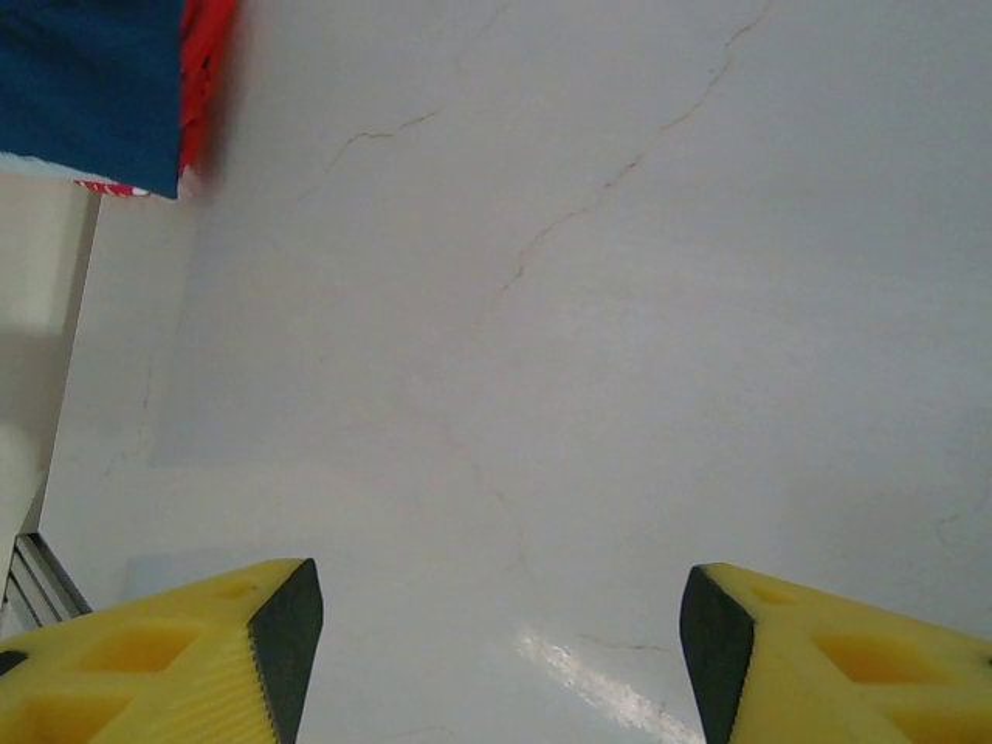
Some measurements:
(1) Would the navy cloth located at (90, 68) remain out ahead of the end effector after it moves 20 centimetres forward? Reply YES or NO.
Solution: YES
(2) Self-check: in my camera frame, up or down to aim at the navy cloth? Reply in plain English.
Solution: Up, as the camera sees it.
(3) The navy cloth left of the gripper? Reply YES or NO.
Solution: YES
